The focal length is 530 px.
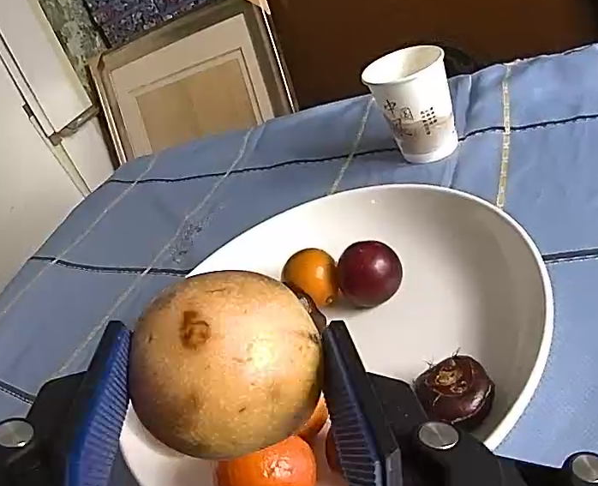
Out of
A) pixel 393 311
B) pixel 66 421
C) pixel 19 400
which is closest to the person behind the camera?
pixel 66 421

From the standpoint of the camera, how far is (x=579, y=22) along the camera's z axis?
0.99 meters

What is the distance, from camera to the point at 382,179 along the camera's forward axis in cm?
45.4

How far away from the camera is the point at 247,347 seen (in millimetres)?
105

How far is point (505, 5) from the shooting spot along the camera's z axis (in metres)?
1.04

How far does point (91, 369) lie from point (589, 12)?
123.7cm

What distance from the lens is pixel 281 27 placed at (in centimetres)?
128.2

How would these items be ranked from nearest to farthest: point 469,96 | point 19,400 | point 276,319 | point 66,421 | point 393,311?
point 66,421
point 276,319
point 393,311
point 19,400
point 469,96

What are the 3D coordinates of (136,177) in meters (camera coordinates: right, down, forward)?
(-0.219, -0.087, 0.686)

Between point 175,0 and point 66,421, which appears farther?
point 175,0

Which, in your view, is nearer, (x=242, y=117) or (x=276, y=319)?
(x=276, y=319)

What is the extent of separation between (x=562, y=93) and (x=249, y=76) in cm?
101.6

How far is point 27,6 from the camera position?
1.37m

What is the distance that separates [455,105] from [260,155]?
22.3 centimetres

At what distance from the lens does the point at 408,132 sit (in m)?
0.43

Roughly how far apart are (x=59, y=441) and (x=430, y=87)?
1.268 feet

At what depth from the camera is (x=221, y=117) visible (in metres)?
1.41

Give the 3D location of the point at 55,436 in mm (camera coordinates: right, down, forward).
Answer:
(-39, 33, 77)

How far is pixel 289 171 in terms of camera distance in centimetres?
53.3

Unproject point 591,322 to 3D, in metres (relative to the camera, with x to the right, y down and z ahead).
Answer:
(0.159, 0.045, 0.253)

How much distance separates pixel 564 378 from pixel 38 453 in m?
0.24

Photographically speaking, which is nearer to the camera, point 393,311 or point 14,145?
point 393,311

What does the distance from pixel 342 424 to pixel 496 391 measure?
16.0 centimetres
